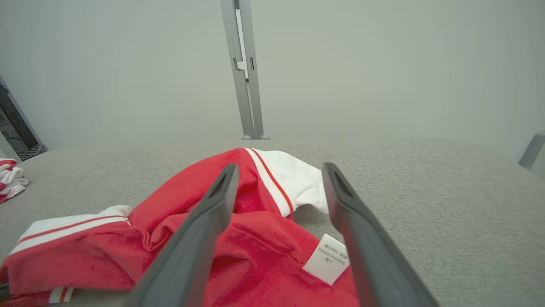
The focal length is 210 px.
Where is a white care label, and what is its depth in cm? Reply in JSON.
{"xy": [326, 265], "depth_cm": 16.0}
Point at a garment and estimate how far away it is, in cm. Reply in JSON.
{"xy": [87, 250], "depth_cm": 16.6}
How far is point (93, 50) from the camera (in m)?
0.698
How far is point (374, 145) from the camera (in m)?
0.397
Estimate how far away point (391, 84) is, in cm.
64.4
